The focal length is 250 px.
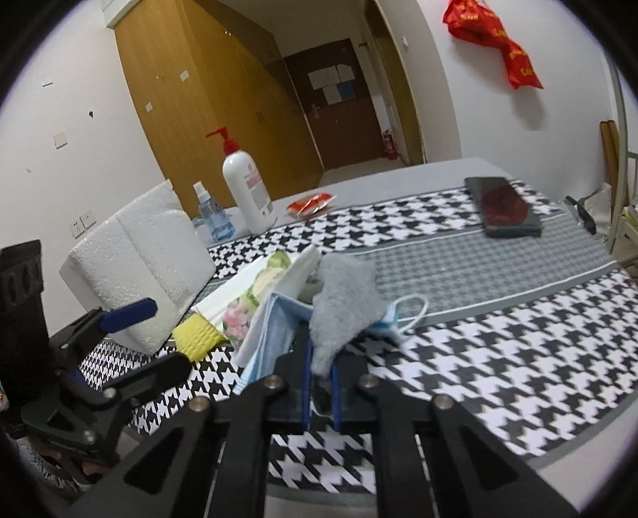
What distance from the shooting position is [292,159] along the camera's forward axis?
2367 millimetres

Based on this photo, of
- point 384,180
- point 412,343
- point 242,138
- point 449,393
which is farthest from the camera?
point 242,138

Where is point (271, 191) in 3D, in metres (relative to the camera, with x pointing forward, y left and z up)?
(1.788, 0.371, 0.616)

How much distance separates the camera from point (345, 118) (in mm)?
3162

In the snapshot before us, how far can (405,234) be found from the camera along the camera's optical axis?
0.272m

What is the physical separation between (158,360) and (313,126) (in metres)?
3.931

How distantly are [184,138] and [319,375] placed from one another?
5.508ft

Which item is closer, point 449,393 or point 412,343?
point 449,393

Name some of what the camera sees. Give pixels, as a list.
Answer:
- gray cloth [341,305]

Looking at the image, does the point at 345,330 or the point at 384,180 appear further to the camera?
the point at 384,180

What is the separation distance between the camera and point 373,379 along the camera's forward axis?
0.079 metres

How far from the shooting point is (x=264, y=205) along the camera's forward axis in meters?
0.404

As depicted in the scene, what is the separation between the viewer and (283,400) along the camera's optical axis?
0.075m

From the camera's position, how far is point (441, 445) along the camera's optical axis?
0.164ft

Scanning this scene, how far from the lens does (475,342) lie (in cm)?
13.9

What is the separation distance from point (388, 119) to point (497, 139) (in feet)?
8.365

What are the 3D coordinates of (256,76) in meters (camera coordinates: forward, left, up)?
(1.717, 0.600, 1.854)

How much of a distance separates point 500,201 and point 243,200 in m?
0.380
